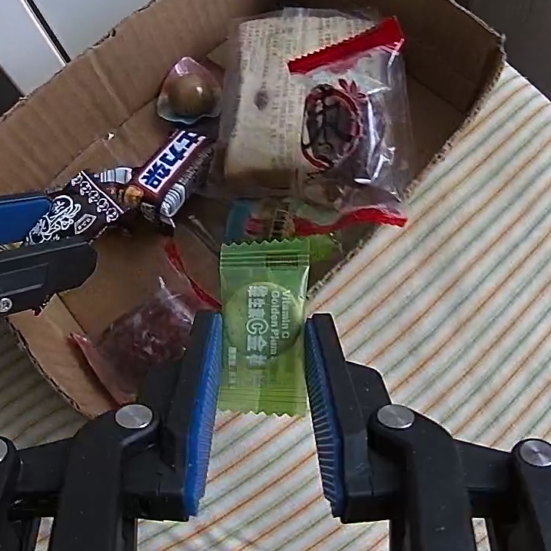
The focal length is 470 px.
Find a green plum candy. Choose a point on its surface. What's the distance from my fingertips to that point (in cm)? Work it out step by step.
Where the fingertips would meet: at (260, 338), depth ≈ 12.9 cm
Green plum candy: at (264, 329), depth ≈ 12.1 cm
Forward = object depth - fingertip depth = 12.1 - 12.9 = -0.8 cm
Right of the fingertips ≈ 0.1 cm
Down from the fingertips ≈ -0.5 cm
Distance = sqrt(forward^2 + right^2 + down^2) = sqrt((-0.8)^2 + 0.1^2 + (-0.5)^2) = 0.9 cm
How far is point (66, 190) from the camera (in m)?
0.159
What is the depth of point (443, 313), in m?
0.217
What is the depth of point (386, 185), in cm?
17.1
